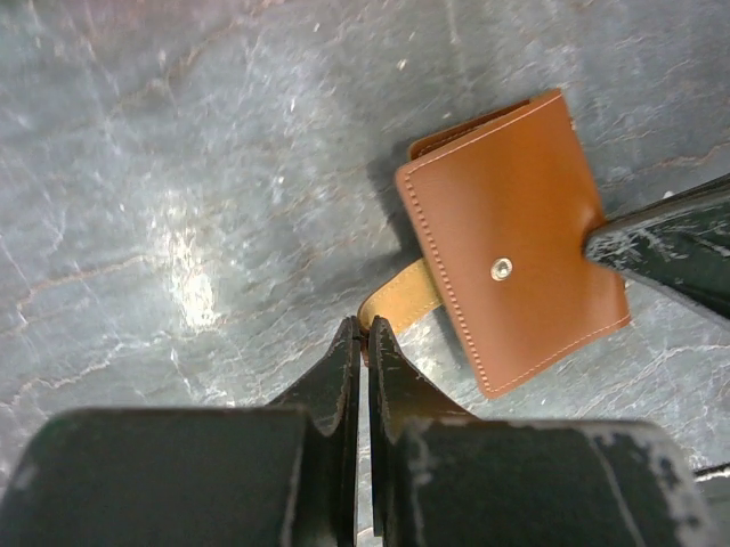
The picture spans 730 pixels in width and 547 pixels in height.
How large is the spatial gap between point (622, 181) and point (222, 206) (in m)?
0.170

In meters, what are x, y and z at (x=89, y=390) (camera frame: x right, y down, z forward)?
(-0.110, 0.045, 0.172)

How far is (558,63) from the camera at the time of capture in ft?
0.592

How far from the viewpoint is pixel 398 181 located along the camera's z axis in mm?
160

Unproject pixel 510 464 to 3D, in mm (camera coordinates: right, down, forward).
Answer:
(10, 13, 31)

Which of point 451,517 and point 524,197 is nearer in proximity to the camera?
point 451,517

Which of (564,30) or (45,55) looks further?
(564,30)

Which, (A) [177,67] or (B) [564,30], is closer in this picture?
(A) [177,67]

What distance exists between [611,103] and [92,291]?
0.222 meters

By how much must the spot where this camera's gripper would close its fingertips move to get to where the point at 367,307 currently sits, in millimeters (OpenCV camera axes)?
(1, -9, 5)

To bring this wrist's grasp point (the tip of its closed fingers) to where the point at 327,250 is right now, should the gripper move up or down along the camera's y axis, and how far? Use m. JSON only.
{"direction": "up", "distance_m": 0.029}

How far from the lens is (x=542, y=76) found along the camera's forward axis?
0.180 meters

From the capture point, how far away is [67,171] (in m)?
0.156

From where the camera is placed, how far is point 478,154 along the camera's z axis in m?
0.165

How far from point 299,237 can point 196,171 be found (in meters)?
0.045

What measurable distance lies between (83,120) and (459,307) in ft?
0.494

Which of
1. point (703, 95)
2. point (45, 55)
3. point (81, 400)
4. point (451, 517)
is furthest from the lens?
point (703, 95)

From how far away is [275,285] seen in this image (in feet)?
0.581

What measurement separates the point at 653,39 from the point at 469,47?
0.269 ft

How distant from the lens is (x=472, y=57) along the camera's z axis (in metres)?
0.174

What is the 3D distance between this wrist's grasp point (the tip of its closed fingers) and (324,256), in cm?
4.3

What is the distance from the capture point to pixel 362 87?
168 mm

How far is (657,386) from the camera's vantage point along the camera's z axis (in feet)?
0.730

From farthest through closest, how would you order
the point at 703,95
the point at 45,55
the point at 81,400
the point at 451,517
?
the point at 703,95 > the point at 81,400 > the point at 45,55 > the point at 451,517

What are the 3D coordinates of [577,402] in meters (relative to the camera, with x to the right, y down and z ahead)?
(0.100, 0.062, 0.215)

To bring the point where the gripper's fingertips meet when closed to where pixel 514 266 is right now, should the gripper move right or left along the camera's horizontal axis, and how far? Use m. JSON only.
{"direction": "right", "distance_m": 0.059}

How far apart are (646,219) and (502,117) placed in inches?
2.57
